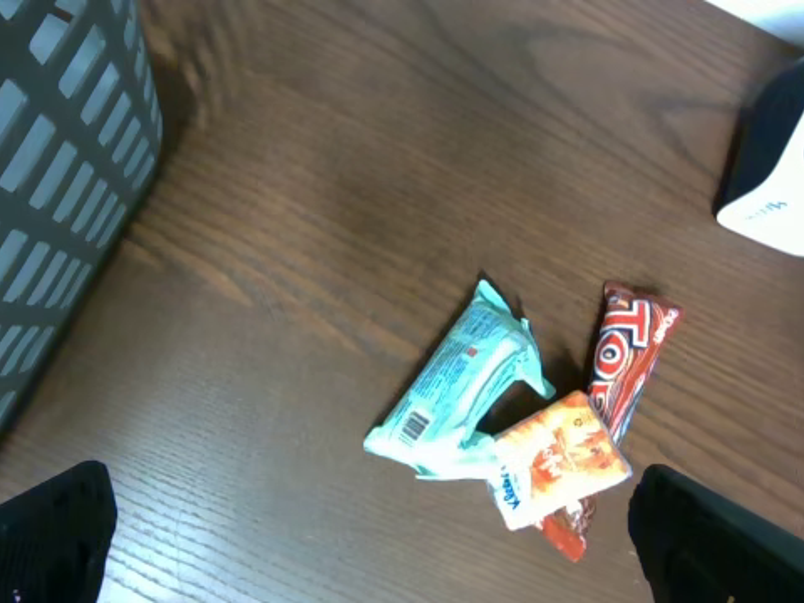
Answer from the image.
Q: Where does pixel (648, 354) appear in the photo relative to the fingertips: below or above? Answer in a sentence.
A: In the photo, pixel (648, 354) is above the fingertips.
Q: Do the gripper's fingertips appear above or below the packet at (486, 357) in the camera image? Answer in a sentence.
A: The gripper's fingertips appear below the packet at (486, 357) in the camera image.
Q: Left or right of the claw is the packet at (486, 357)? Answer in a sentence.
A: The packet at (486, 357) is positioned to the gripper's right.
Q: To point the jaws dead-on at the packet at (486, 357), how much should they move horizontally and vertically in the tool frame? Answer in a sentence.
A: The in-plane displacement from the gripper axis to the packet at (486, 357) amounts to 6.8cm right and 9.5cm down.
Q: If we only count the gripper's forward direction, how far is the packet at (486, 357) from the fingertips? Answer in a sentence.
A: The approach-axis offset between the TCP and the packet at (486, 357) is 19.8cm.
